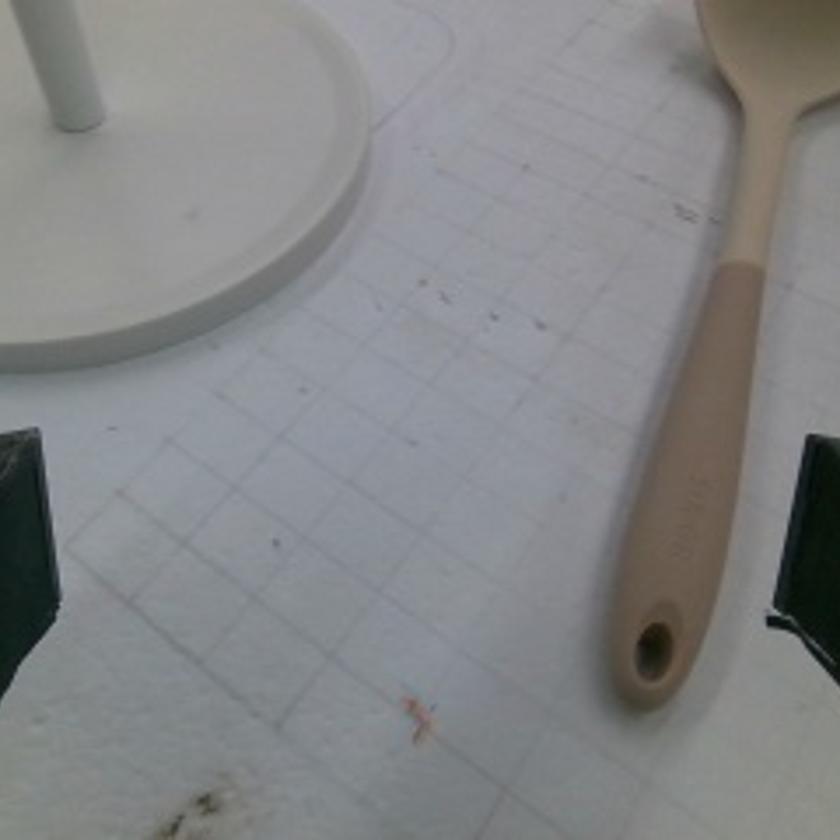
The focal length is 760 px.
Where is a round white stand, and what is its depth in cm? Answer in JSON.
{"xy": [22, 246], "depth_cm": 24.2}
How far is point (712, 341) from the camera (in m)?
0.213
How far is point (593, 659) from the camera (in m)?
0.181
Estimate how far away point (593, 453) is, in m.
0.210
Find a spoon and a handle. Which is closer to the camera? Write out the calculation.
Spoon: at (796, 47), depth ≈ 28.2 cm
Handle: at (677, 537), depth ≈ 18.2 cm
Comparison: 18.2 < 28.2
Answer: handle
